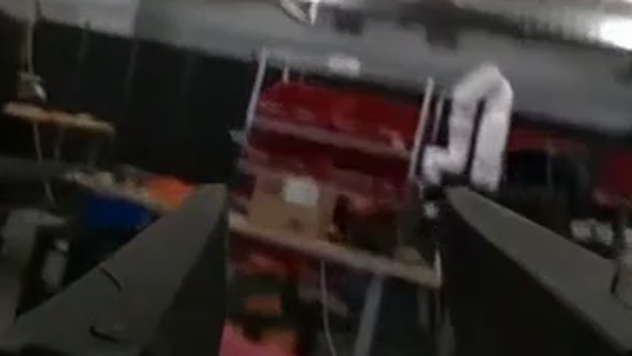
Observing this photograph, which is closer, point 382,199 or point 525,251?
point 525,251

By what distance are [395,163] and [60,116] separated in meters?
1.972

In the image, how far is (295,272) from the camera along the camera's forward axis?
3.025 m

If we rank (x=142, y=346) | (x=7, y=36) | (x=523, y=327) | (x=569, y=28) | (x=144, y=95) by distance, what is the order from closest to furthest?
(x=142, y=346)
(x=523, y=327)
(x=7, y=36)
(x=569, y=28)
(x=144, y=95)

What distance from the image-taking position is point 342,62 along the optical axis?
4681 mm

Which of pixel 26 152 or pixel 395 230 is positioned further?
pixel 26 152

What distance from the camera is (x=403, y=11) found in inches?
181.41

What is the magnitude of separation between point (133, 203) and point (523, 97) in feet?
8.371

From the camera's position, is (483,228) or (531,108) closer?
(483,228)

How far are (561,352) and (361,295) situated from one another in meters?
3.047

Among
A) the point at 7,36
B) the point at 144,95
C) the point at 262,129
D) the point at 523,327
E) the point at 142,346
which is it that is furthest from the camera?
the point at 144,95

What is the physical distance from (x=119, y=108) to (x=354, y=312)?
231.4 centimetres

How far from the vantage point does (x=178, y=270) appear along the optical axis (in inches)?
2.94

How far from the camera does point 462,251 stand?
0.097 m

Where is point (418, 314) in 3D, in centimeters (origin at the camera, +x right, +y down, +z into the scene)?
(47.8, 63.8, 333.2)

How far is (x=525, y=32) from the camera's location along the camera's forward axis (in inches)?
175.85

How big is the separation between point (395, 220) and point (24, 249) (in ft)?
8.872

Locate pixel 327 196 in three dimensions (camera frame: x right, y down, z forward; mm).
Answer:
(43, 71, 2787)

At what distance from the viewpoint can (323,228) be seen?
2777 mm

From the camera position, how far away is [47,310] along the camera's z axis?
0.064 meters

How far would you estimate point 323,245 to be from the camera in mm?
2734

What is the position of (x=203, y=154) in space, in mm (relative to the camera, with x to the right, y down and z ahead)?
(-712, -151, 4275)

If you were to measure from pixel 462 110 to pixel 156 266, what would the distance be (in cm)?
251.2
